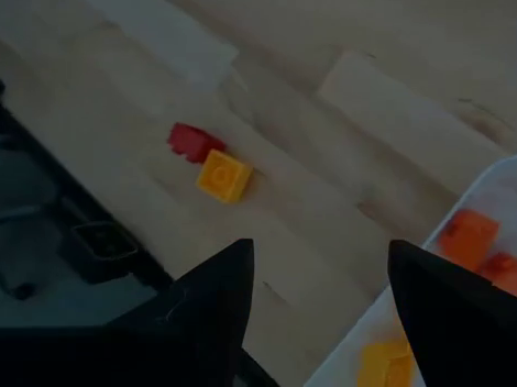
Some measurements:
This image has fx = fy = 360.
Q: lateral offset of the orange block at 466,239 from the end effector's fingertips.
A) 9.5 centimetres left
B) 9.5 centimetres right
B) 9.5 centimetres right
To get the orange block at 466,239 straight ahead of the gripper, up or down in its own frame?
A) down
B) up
A) down
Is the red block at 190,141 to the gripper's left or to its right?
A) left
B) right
A) left
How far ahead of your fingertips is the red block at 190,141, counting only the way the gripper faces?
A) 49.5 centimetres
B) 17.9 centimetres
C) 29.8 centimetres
B) 17.9 centimetres
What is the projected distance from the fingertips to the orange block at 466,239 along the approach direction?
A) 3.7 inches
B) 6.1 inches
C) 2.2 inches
A) 3.7 inches
